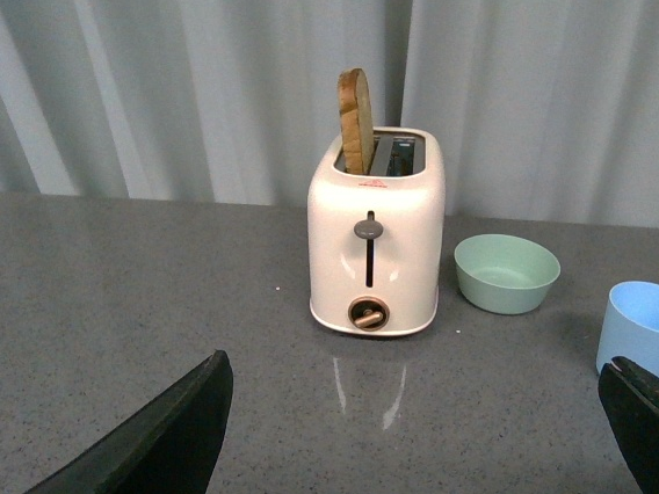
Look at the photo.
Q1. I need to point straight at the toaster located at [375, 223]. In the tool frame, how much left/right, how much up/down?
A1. left 0.5 centimeters, down 8.6 centimeters

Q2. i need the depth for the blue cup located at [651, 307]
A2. approx. 43.6 centimeters

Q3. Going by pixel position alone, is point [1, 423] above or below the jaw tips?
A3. below

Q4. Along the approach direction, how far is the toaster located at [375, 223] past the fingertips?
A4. approx. 27.5 centimeters

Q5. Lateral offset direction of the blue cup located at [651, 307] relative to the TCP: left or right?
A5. right

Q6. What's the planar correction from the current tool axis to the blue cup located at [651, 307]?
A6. right 25.8 centimeters, down 17.7 centimeters

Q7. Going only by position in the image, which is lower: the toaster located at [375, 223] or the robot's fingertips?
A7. the robot's fingertips

